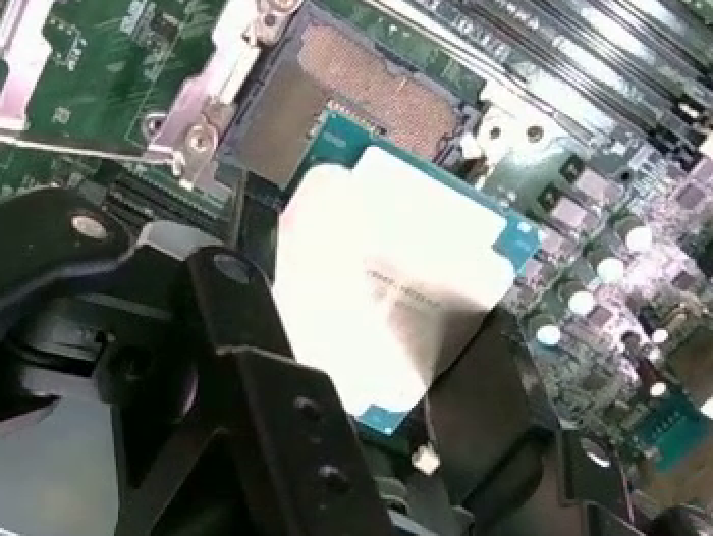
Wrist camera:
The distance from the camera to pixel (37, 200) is 0.105 m.
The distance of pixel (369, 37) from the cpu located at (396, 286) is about 0.103 m.
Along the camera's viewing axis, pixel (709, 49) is 0.232 m out.
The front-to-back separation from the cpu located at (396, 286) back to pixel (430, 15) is 0.077 m.
